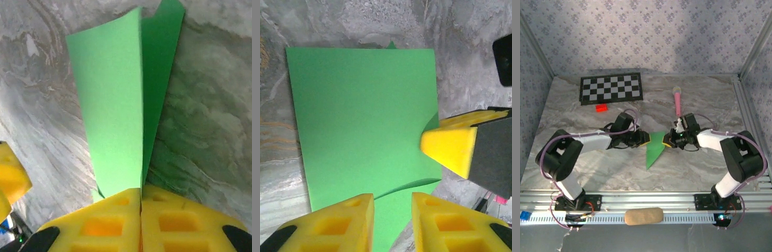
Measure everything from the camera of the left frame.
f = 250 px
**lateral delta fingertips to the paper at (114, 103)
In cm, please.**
1.3 left

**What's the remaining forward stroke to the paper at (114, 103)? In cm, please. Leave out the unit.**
4.7

